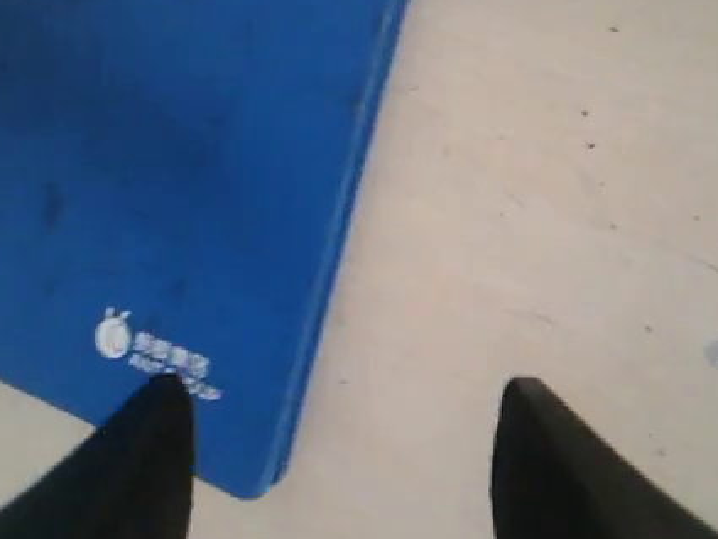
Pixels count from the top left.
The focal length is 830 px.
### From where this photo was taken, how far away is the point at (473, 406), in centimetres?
17.1 centimetres

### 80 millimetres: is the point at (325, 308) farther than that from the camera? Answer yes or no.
yes

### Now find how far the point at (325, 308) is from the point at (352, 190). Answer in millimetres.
27 millimetres

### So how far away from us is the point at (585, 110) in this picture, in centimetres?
15.8 centimetres

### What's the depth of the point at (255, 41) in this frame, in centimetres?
17.9 centimetres

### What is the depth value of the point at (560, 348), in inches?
6.4 inches

